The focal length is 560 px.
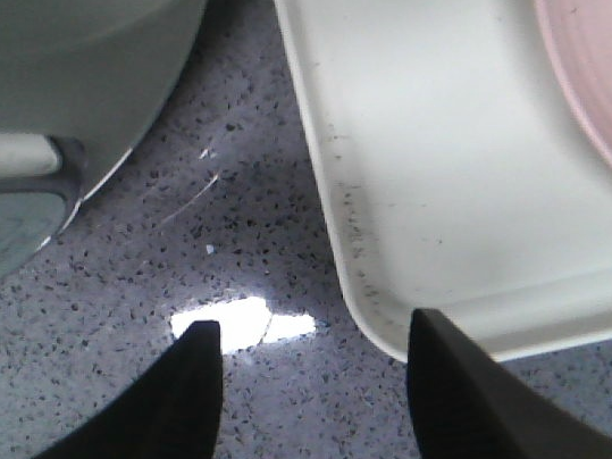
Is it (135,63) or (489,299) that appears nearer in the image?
(135,63)

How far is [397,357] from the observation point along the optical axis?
18.9 centimetres

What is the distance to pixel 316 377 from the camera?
0.208 meters

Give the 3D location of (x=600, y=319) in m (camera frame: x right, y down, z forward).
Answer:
(0.098, 0.030, 0.189)

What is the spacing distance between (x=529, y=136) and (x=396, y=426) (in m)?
0.113

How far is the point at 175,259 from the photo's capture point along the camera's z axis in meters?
0.208

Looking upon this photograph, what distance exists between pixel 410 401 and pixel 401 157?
0.094 m

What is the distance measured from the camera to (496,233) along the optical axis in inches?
7.50

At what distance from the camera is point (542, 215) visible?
0.189 metres

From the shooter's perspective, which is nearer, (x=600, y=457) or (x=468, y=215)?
(x=600, y=457)

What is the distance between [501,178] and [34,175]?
142 mm

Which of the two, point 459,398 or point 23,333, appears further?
point 23,333

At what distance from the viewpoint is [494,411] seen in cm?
7.9

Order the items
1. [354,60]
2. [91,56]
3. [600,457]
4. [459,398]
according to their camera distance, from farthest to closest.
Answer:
[354,60] > [91,56] > [459,398] > [600,457]

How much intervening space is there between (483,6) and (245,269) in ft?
0.404

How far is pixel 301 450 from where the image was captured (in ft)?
0.692

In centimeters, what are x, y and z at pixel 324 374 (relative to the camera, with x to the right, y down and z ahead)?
(0.7, 5.3, 20.7)

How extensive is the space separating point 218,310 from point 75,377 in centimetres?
6.1

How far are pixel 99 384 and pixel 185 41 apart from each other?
130 mm

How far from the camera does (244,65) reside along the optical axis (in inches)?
7.82

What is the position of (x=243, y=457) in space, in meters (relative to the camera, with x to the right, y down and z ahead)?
(-0.023, 0.085, 0.213)

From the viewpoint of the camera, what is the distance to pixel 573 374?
0.199 m

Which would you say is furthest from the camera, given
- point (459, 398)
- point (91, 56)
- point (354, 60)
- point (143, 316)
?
point (143, 316)
